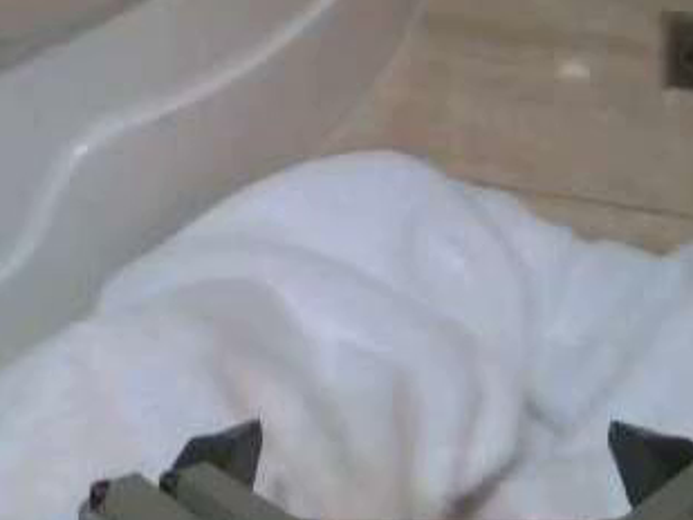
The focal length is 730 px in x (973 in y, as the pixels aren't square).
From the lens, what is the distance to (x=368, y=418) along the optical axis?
0.314m

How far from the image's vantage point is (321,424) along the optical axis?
30.7 cm

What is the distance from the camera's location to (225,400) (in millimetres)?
302

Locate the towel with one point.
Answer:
(418, 303)

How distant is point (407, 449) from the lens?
310 millimetres
